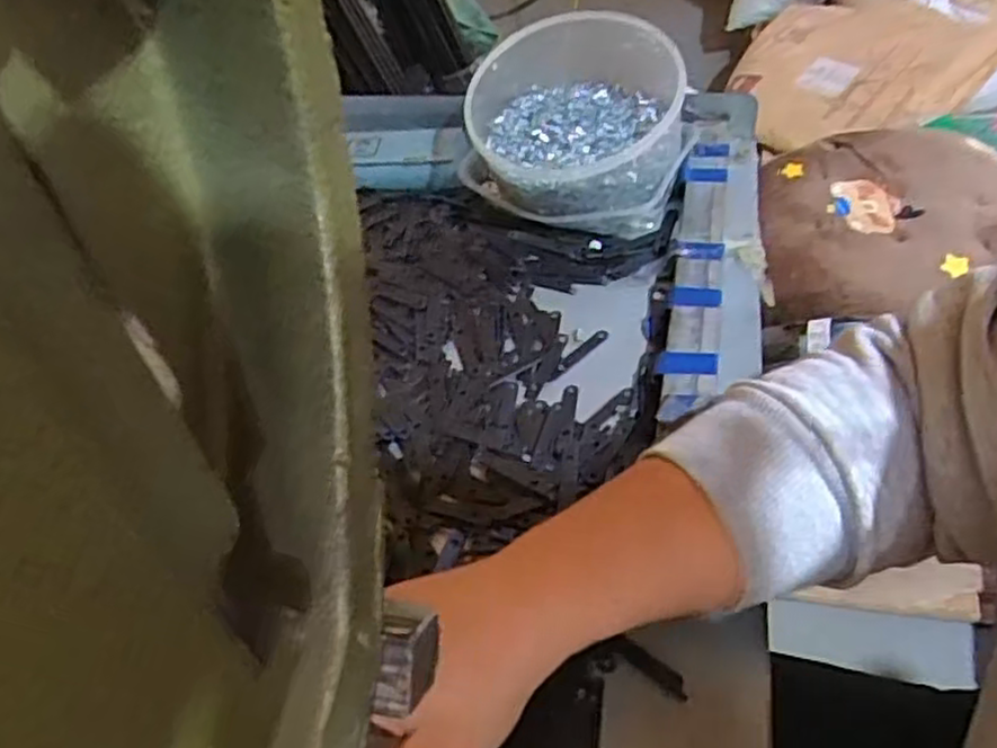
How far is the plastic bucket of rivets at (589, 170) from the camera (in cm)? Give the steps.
Opposite edges: (463, 123), (683, 123)
Physical span ≈ 16.1 cm
Apparent span = 683 − 463 = 220 px
Focal length ≈ 840 px
Depth = focal length × physical span / apparent span = 840 × 16.1 / 220 = 61.5 cm
